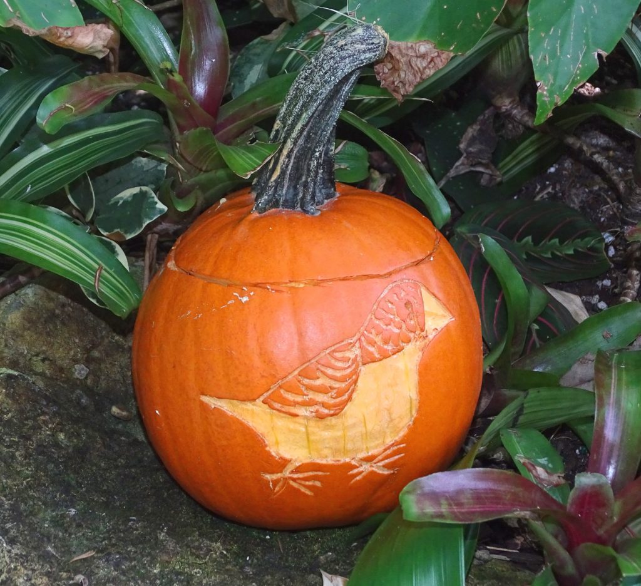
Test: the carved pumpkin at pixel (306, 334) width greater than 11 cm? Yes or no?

Yes.

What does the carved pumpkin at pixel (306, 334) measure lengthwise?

36.2 cm.

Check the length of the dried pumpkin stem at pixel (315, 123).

14.8 cm.

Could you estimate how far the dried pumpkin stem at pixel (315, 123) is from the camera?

85.0 cm.

